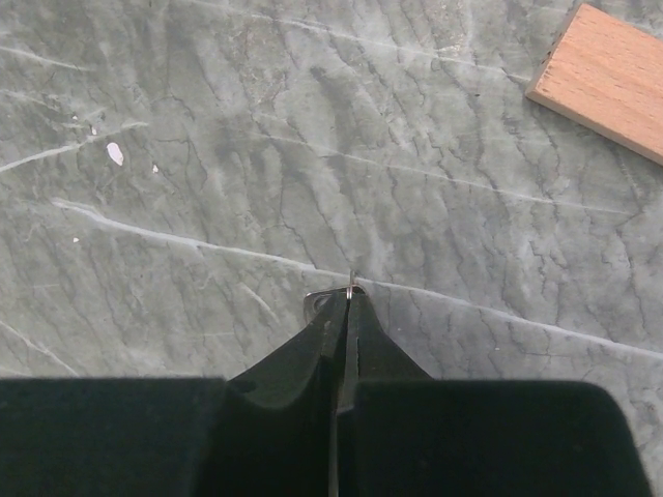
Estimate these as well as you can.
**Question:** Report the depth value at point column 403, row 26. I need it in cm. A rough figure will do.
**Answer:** Approx. 13 centimetres.

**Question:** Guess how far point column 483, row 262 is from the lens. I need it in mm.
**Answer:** Approx. 145 millimetres.

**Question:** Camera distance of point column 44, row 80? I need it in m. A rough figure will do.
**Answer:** Approx. 0.16 metres.

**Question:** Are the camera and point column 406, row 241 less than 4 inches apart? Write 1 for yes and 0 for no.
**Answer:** 0

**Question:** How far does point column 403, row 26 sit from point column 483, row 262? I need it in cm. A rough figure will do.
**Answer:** Approx. 8 centimetres.

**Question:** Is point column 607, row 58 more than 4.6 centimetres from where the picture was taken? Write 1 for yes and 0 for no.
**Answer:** 1

